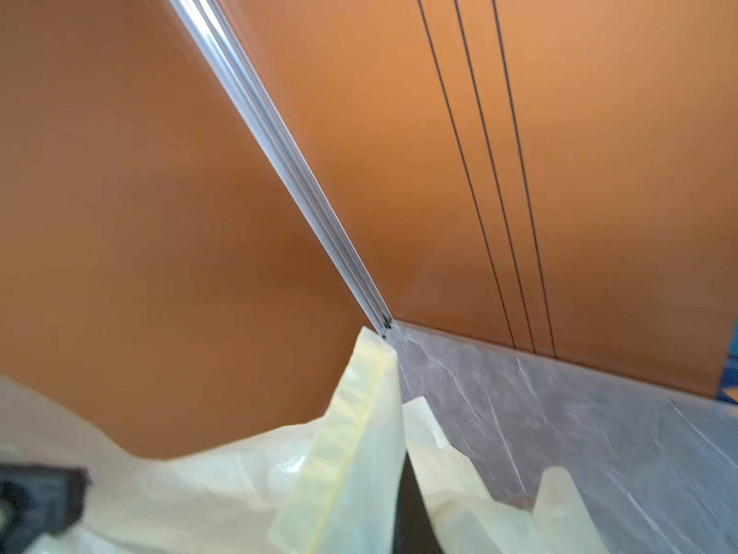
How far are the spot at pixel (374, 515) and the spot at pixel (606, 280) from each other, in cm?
46.1
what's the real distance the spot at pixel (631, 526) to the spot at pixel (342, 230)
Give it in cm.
62.0
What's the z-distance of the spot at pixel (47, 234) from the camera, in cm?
40.6
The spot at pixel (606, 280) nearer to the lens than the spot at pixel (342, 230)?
Yes.
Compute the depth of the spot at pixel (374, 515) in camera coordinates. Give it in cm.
6.4
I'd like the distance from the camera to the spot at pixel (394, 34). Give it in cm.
35.0
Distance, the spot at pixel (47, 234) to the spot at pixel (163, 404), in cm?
26.8
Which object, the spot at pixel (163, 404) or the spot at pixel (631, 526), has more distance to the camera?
spot at pixel (163, 404)
